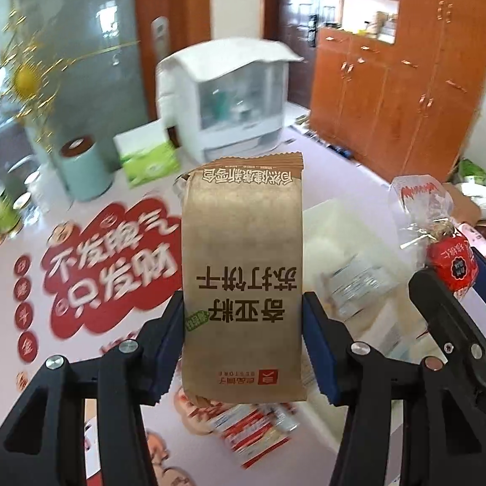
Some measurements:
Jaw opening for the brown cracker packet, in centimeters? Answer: 5.2 cm
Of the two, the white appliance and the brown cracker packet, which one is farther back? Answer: the white appliance
